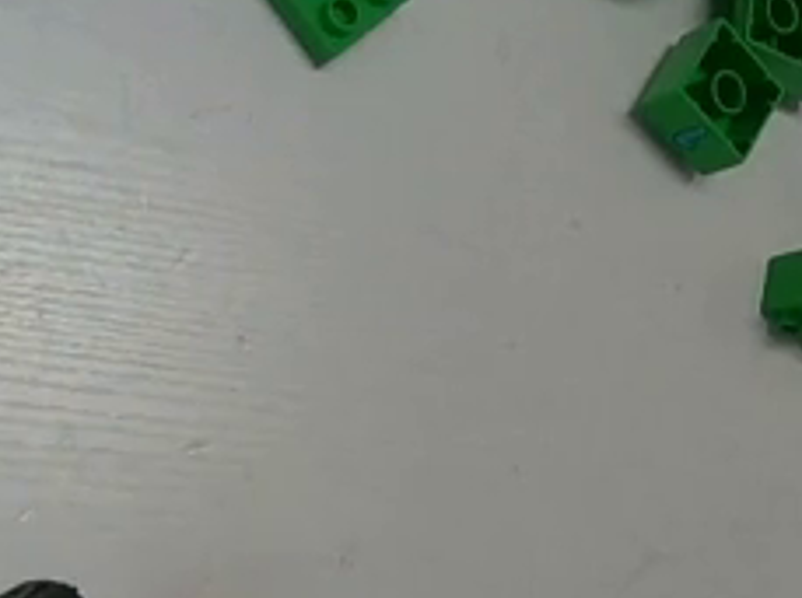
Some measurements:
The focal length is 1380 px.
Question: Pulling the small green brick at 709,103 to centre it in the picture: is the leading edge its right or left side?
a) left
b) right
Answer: a

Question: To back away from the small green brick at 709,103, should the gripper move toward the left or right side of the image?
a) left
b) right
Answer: a

